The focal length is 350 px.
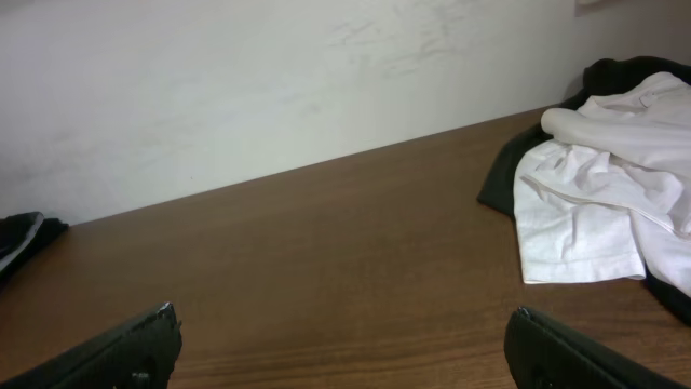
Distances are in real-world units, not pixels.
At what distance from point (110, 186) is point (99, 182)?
2.0 centimetres

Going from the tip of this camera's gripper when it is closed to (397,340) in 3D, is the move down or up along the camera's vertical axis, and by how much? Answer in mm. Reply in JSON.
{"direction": "down", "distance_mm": 84}

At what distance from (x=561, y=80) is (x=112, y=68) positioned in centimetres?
72.5

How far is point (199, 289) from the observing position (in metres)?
0.414

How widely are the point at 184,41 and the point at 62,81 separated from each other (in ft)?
0.735

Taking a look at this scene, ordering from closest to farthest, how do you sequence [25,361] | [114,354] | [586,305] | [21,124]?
1. [114,354]
2. [586,305]
3. [25,361]
4. [21,124]

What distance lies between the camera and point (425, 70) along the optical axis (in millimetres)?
556

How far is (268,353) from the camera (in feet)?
1.003

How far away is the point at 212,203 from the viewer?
2.021 ft

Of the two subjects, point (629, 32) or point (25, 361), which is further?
point (629, 32)

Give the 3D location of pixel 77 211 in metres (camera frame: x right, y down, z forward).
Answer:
(-0.534, 0.036, 0.699)

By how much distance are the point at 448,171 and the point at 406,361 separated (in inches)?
11.45

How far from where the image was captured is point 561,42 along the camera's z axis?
53.2cm

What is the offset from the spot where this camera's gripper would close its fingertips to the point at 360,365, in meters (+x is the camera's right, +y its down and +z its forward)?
(0.014, 0.099, 0.176)

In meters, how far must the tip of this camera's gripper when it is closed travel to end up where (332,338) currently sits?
0.225

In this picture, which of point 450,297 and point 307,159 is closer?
point 450,297

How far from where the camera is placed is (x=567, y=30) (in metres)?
0.524

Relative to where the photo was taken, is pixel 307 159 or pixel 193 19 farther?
pixel 307 159

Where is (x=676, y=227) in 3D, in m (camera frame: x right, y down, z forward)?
(0.272, 0.028, 0.282)

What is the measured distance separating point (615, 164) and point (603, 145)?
2.5 centimetres

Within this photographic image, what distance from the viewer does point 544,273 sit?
0.970 feet

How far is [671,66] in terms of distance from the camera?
17.38 inches

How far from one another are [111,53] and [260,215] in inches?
13.79

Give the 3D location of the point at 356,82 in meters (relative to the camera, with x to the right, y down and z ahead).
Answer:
(0.023, -0.179, 0.566)

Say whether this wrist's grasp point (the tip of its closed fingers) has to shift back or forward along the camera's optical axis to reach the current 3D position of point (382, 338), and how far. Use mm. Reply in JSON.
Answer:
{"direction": "forward", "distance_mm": 192}

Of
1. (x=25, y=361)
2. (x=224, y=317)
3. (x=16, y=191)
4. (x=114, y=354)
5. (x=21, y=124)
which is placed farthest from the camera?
(x=16, y=191)

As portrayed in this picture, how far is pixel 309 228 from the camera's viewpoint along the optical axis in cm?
46.0
